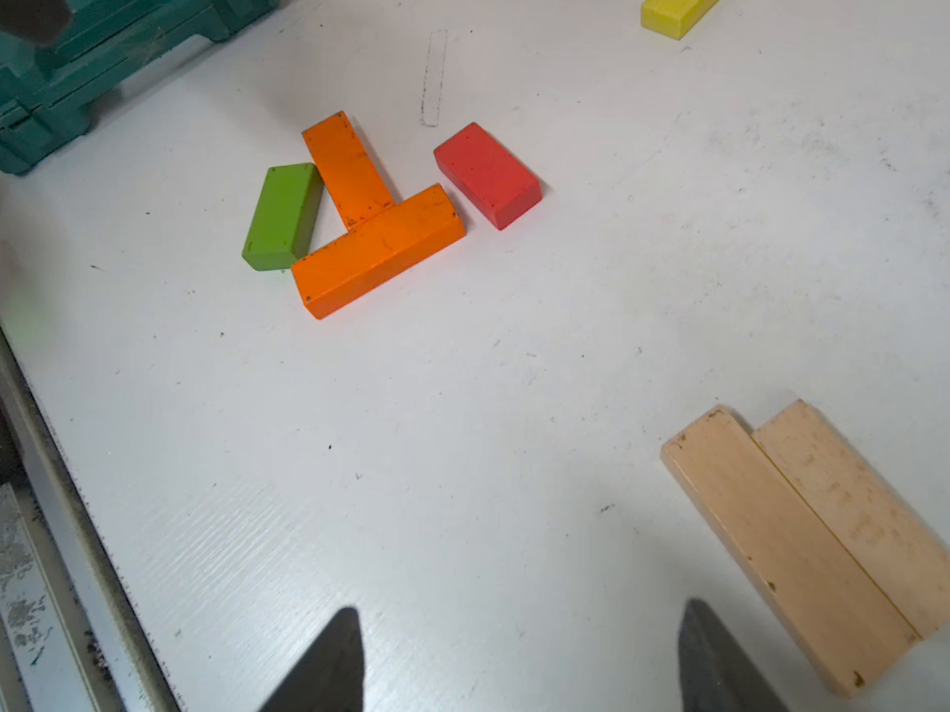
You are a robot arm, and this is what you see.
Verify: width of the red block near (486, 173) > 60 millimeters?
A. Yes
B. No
B.

